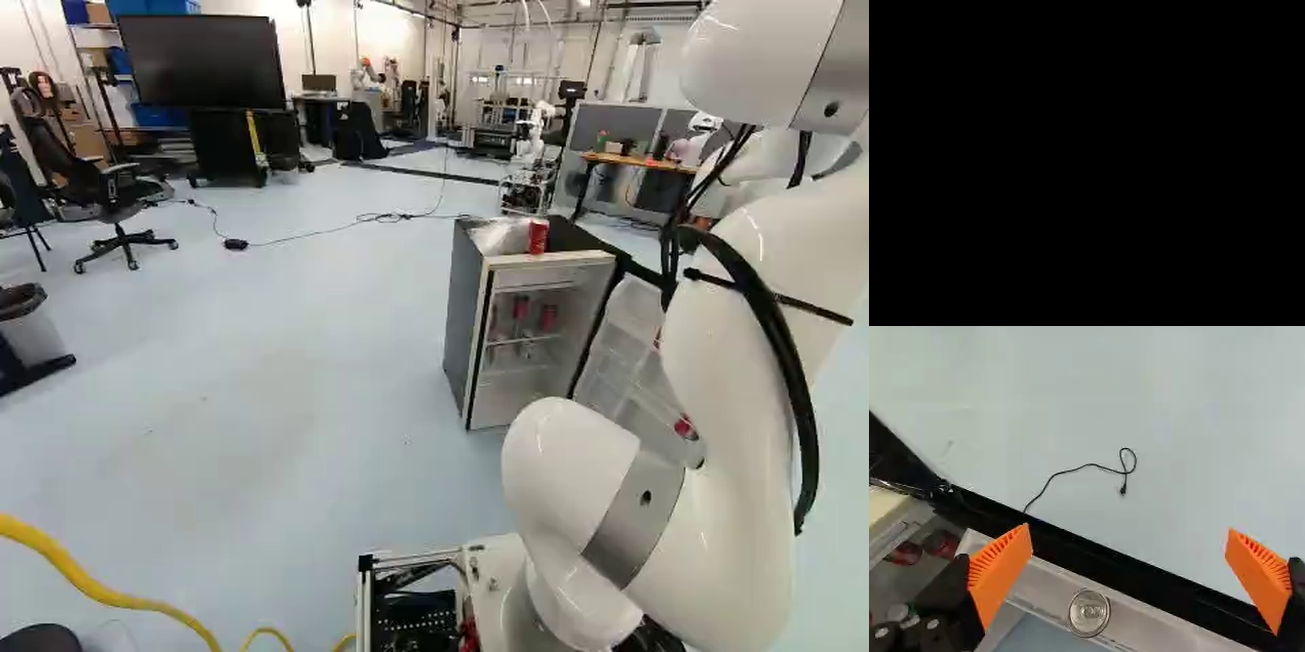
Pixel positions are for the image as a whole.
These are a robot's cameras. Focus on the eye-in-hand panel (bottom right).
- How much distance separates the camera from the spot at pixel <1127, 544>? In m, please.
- 1.107 m.
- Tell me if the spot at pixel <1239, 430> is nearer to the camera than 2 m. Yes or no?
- Yes.
